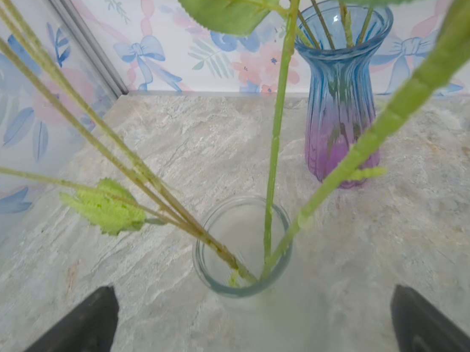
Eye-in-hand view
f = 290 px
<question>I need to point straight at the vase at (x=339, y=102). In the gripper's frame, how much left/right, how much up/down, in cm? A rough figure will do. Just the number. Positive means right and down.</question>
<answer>[10, 3]</answer>
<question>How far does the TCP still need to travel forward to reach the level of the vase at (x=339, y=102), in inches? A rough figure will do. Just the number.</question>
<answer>10</answer>
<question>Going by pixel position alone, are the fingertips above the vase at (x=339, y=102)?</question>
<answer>no</answer>
